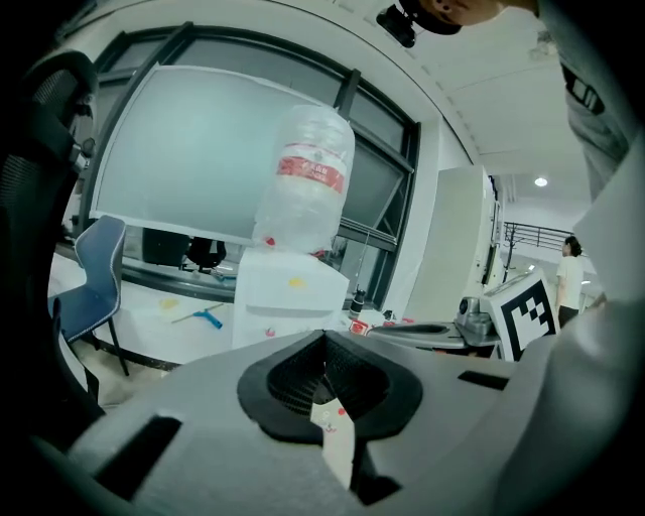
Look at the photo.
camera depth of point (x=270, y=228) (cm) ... 39
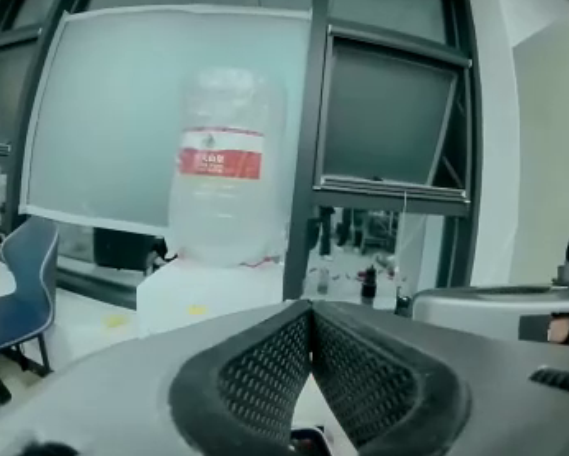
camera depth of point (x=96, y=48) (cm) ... 105
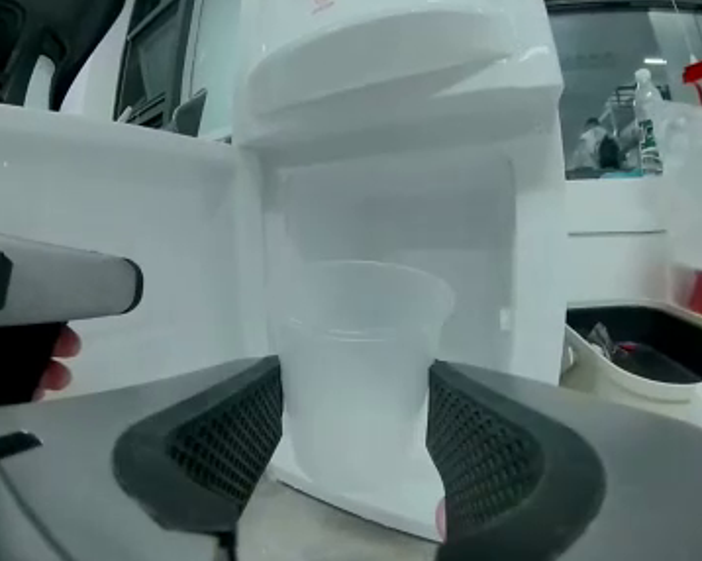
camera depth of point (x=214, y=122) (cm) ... 131
